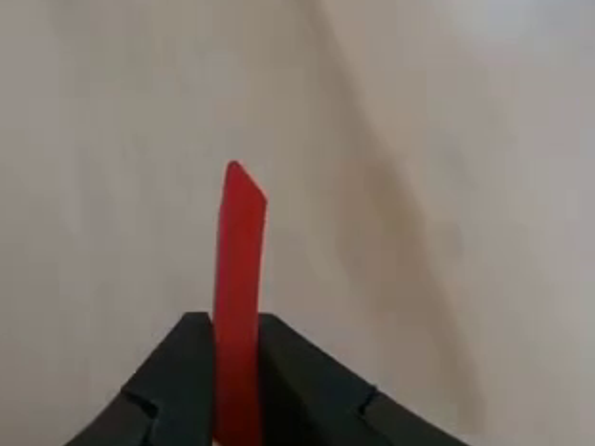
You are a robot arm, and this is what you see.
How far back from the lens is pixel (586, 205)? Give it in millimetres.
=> about 181 millimetres
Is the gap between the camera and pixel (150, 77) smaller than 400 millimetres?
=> yes
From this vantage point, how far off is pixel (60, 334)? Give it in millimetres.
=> about 126 millimetres
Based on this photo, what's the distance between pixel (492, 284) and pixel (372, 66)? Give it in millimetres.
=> about 66 millimetres
